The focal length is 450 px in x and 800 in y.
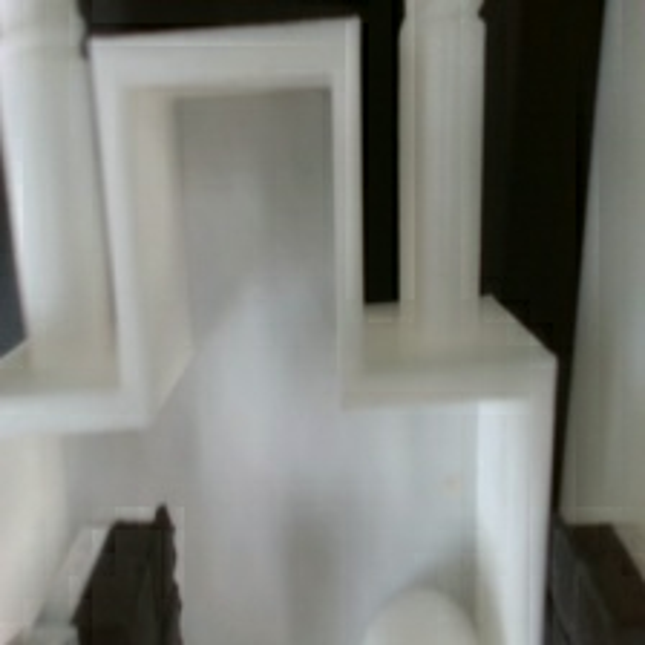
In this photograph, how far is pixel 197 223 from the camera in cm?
9.7

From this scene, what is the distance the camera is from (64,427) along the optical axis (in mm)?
80

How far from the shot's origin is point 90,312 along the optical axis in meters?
0.088

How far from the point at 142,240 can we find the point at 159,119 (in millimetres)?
16

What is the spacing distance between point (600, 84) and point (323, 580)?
0.087 metres

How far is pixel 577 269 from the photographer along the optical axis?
10.0 cm

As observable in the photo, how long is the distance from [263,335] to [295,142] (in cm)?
2.5

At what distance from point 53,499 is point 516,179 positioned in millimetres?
111

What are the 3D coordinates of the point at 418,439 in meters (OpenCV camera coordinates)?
(0.021, 0.016, 0.105)

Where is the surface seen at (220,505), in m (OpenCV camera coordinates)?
(-0.025, 0.025, 0.107)

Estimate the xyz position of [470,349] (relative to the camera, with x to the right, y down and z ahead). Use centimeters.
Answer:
(2.7, 0.3, 8.4)

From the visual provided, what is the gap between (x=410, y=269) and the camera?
0.292 feet

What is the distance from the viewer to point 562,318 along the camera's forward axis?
0.102m

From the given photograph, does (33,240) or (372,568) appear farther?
(372,568)

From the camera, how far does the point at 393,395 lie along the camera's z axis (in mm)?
79

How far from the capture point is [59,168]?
85 mm

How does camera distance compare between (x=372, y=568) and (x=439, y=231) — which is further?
(x=372, y=568)

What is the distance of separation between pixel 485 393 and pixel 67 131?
8.2 centimetres

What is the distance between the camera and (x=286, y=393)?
0.337 feet

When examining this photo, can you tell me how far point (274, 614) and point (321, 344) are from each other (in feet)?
0.133

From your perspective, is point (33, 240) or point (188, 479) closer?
point (33, 240)
